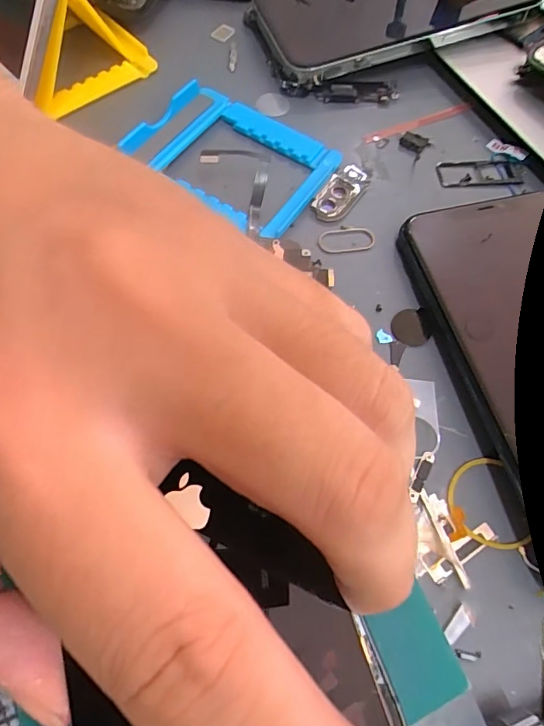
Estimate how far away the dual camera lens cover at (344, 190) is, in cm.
20.9
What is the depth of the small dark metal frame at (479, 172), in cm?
22.1
